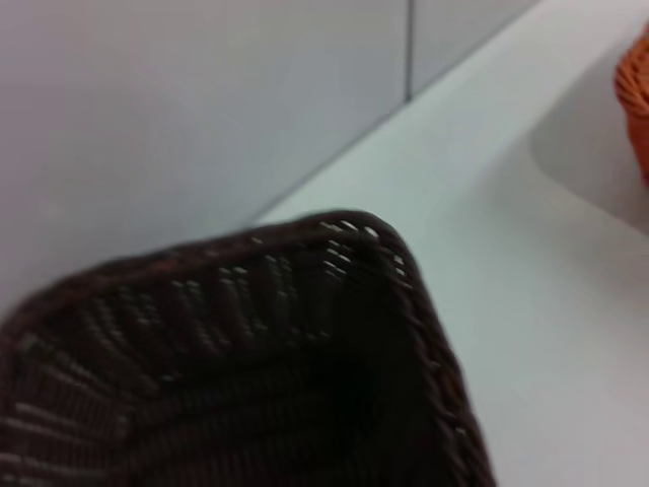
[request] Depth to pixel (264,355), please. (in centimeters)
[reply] 40.5 centimeters
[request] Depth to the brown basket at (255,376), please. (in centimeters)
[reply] 40.1 centimeters
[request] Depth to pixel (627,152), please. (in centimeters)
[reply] 43.4 centimeters
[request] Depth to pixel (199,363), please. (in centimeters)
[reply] 40.4 centimeters
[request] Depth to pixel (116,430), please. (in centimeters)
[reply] 39.2 centimeters
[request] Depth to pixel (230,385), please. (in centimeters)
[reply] 40.0 centimeters
